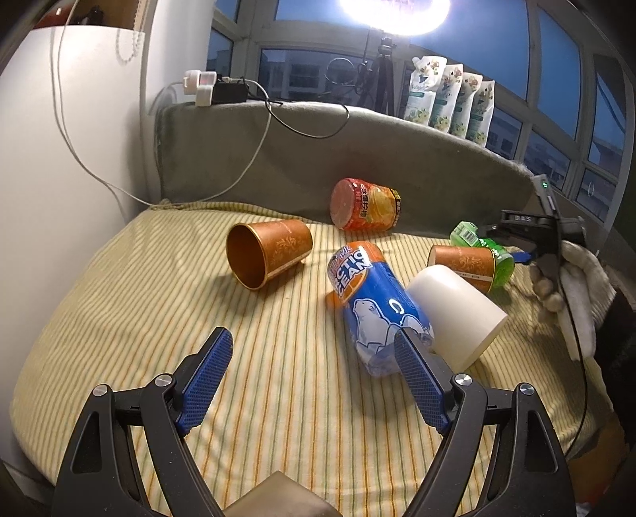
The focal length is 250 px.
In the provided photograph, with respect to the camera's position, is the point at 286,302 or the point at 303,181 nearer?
the point at 286,302

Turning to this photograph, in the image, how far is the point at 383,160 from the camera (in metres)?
0.395

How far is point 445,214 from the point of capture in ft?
1.466

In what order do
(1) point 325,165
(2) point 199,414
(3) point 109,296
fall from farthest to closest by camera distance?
(1) point 325,165 > (3) point 109,296 > (2) point 199,414

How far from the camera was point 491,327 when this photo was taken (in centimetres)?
15.3

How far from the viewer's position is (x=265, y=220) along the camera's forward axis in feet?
1.299

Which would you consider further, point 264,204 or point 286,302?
point 264,204

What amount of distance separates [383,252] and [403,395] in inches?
8.69

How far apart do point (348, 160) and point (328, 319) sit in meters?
0.288

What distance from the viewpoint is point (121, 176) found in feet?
1.114

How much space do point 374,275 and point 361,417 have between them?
11.9 centimetres

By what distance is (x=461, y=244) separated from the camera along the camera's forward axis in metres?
0.346

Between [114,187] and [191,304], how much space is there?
31.8 cm

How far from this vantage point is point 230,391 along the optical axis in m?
0.165

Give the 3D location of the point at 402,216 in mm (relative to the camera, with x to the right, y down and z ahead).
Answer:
(176, -95, 451)

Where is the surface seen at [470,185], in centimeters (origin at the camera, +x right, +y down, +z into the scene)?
(32.4, -16.3, 41.0)

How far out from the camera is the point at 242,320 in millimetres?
227
